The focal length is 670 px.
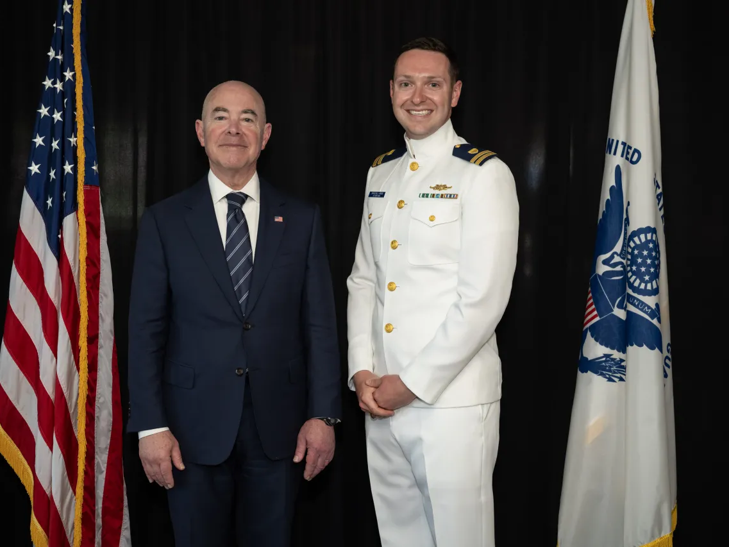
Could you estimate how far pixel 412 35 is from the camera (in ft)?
9.04

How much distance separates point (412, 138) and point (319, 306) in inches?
23.9

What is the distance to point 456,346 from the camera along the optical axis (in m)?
1.87

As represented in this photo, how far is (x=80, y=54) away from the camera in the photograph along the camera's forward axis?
7.97ft

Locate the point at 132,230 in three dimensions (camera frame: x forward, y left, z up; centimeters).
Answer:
(278, 96, 18)

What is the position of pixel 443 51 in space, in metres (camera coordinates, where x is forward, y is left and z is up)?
(2.09, -0.24, 0.69)

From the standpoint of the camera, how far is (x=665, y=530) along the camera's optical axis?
227 cm

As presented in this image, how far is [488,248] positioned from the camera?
1.89 m

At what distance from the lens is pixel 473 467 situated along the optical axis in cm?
191

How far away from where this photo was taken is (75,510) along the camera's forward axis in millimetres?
2368

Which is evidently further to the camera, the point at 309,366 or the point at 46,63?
the point at 46,63

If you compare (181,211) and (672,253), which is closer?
(181,211)

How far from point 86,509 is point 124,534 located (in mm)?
196

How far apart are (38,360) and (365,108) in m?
1.58

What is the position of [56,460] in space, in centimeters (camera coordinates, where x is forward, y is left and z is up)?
(233, 107, -65)

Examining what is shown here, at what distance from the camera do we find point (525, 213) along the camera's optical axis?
108 inches

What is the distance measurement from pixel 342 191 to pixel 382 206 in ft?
2.18

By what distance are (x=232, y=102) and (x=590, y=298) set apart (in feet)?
4.64

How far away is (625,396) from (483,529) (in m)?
0.79

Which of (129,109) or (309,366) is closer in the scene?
(309,366)

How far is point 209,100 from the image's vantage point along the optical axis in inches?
83.9
